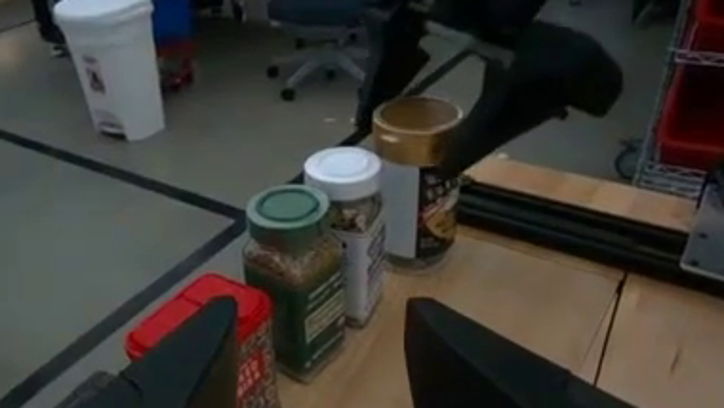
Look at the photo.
If a robot mixed up left and right and fetched what it thought was the right one of the green jar located at (294, 248) and the wide tan-lidded jar located at (416, 121) in this image, which would it bring, the wide tan-lidded jar located at (416, 121) or the green jar located at (294, 248)?
A: the wide tan-lidded jar
B: the green jar
B
Which direction should a lid resting on the green jar located at (294, 248) be shifted in the image to cover the wide tan-lidded jar located at (416, 121) instead, left or right?
A: right
B: left
A
